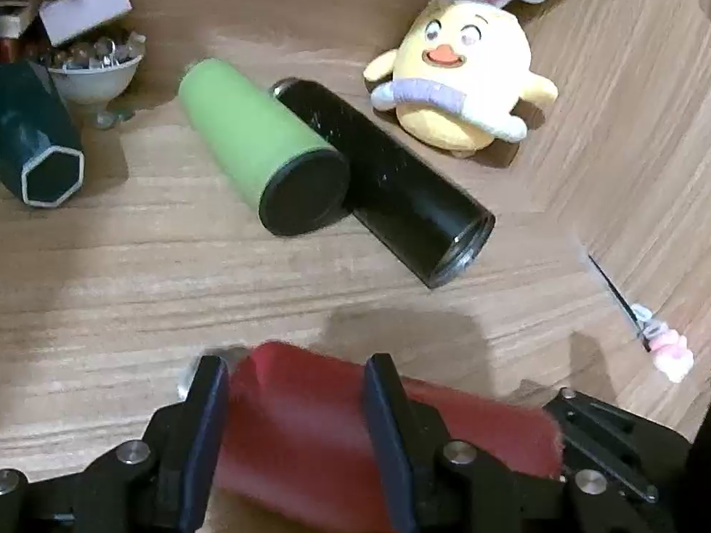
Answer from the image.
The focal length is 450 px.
Which is further into the scene, the green tumbler at pixel (279, 165) or the yellow plush toy?
=> the yellow plush toy
The green tumbler at pixel (279, 165) width? A rough figure will do.
=> 6 cm
Tell me how far it is between the black tumbler at pixel (433, 227) and the green tumbler at pixel (279, 165). A rough figure will do.
=> 10 cm
Depth reading at the black tumbler at pixel (433, 227)? A rough figure will do.
=> 26 cm
